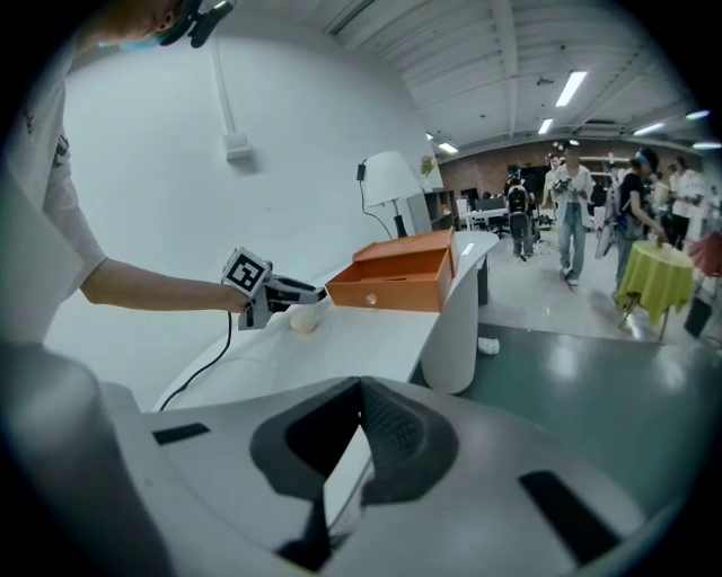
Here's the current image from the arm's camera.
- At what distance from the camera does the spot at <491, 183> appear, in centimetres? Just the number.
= 347.5
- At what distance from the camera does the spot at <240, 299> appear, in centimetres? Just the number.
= 28.8
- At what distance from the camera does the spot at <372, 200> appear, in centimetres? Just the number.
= 55.6
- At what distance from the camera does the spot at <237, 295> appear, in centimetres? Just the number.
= 28.2
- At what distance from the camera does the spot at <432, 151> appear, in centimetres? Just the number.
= 150.0
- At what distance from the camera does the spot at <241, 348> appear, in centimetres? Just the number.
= 34.4
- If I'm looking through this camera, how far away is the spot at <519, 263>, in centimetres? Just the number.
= 199.6
